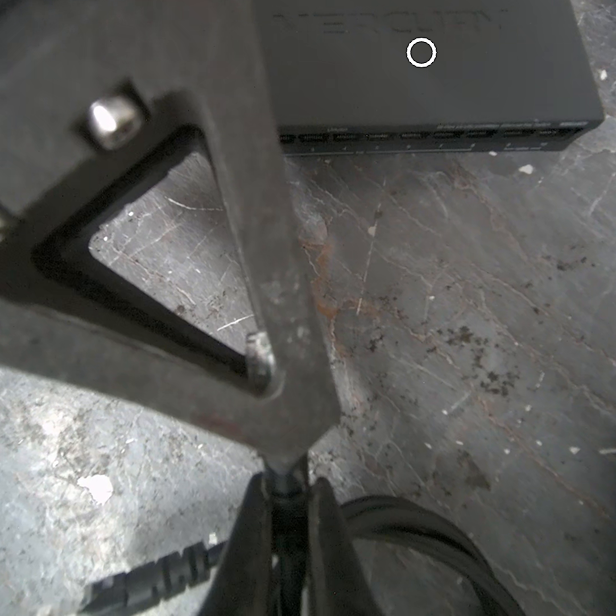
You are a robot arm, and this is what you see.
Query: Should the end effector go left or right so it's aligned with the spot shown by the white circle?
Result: right
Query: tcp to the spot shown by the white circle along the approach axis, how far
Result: approx. 12.6 cm
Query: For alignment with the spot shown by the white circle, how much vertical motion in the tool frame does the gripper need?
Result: 9.4 cm up
